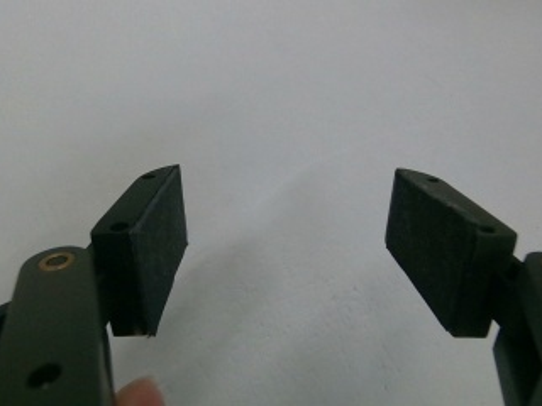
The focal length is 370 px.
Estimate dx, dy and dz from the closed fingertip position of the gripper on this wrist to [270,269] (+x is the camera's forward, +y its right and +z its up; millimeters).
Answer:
(30, -3, -30)

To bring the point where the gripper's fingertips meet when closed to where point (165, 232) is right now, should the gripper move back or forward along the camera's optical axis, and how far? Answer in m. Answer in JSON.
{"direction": "back", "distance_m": 0.018}

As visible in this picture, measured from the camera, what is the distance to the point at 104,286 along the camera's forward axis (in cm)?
7.3

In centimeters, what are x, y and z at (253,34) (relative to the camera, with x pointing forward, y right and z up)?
(19.8, -1.0, 9.1)

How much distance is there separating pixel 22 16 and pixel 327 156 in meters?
0.172

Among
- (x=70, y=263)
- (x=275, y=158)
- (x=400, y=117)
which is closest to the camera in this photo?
(x=70, y=263)

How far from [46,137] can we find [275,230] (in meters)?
0.105

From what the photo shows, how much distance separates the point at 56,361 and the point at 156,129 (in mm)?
125

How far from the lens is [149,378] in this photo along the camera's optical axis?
0.116 m

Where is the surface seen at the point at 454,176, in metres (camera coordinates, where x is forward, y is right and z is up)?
(0.170, 0.084, 0.012)

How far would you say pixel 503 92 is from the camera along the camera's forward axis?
0.663ft

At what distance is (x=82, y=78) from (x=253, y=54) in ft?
0.276

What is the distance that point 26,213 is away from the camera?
0.136 metres

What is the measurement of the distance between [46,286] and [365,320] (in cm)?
10.4

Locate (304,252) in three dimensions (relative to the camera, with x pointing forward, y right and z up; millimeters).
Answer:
(143, 13, -19)

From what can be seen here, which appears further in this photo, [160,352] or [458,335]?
[160,352]

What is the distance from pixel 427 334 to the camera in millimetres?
134

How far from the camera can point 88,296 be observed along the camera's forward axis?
0.063m

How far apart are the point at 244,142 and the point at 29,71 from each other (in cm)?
10.8

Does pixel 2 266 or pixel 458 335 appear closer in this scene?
pixel 458 335

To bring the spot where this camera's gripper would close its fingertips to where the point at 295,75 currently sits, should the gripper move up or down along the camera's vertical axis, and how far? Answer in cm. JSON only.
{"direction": "up", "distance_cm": 6.1}

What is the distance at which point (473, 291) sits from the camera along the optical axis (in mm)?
77

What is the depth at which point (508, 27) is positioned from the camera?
231 mm

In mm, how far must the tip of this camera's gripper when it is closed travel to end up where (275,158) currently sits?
57

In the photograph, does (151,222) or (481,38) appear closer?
(151,222)

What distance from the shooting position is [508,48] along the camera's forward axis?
22.1cm

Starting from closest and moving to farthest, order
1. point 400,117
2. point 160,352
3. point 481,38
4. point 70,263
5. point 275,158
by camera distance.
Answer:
point 70,263 → point 160,352 → point 275,158 → point 400,117 → point 481,38
